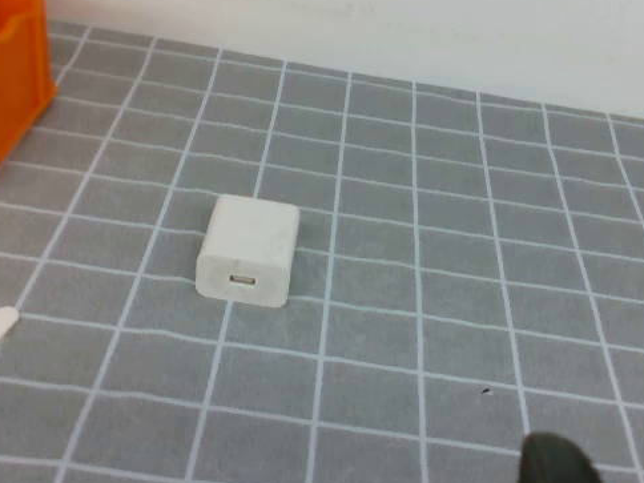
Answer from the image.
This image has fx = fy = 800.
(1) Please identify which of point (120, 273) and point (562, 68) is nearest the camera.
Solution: point (120, 273)
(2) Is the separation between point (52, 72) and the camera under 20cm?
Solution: Nope.
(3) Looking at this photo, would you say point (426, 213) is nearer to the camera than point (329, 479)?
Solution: Nope.
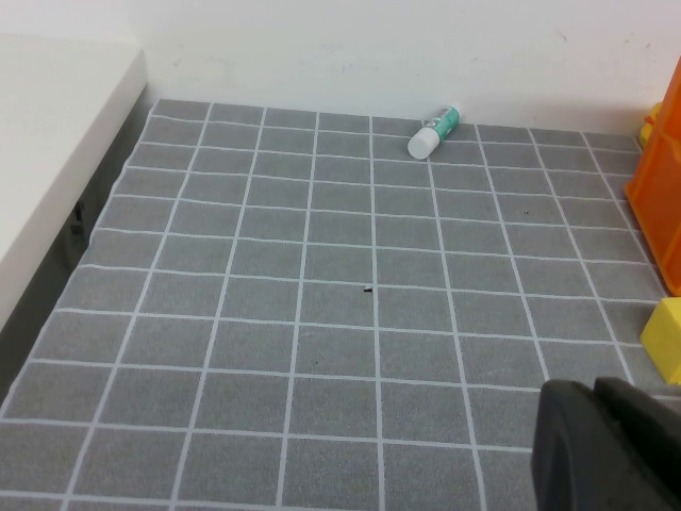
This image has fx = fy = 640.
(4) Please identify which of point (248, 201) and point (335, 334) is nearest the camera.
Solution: point (335, 334)
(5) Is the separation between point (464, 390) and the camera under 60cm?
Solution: Yep.
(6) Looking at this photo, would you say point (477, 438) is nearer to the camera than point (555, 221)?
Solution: Yep.
